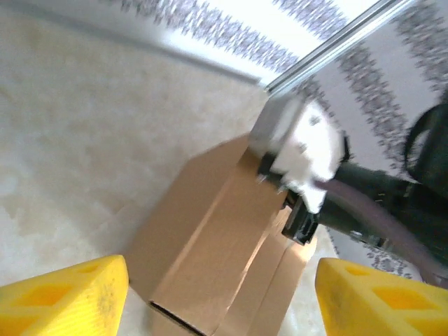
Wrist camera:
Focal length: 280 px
What is the depth gap between the gripper fingertips and the box near [210, 238], along the approach direction only? A rough figure will do.
Answer: 8 centimetres
Does the extended centerline of the gripper come within 3.1 centimetres of the box near [210, 238]?
Answer: No
